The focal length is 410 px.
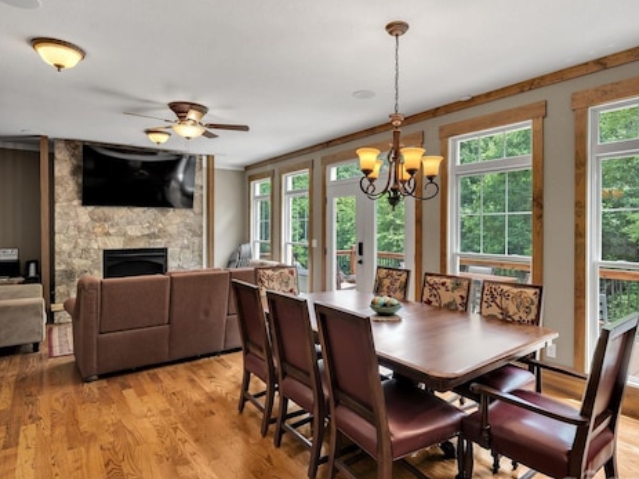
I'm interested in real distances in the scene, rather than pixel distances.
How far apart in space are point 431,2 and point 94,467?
128 inches

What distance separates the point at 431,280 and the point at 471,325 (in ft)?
2.86

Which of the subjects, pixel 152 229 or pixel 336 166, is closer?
pixel 336 166

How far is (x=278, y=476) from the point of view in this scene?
229 centimetres

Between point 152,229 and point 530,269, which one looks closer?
point 530,269

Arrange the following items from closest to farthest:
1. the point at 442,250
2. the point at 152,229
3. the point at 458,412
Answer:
the point at 458,412 < the point at 442,250 < the point at 152,229

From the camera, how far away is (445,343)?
2153 millimetres

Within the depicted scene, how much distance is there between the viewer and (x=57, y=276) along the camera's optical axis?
250 inches

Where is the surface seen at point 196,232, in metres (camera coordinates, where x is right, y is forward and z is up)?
(-2.18, 7.52, 0.13)

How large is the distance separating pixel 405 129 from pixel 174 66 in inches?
103

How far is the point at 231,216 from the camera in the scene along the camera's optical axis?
843cm

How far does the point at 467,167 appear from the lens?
4.11m

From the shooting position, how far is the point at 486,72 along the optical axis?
3317mm

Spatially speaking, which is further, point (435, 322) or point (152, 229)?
point (152, 229)

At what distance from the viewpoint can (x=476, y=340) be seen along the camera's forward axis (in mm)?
2201

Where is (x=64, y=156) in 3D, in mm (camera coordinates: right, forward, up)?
(-3771, 6309, 1236)

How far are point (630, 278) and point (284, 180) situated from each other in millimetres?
5321

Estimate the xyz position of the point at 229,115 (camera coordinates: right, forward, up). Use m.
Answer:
(-1.02, 4.78, 1.44)

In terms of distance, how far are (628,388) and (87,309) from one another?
14.3 feet

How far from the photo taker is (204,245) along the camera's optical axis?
7.62 meters

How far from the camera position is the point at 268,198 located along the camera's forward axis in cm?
797

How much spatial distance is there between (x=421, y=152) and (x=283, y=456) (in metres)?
2.04

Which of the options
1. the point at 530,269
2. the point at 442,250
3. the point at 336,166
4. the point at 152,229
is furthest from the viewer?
the point at 152,229
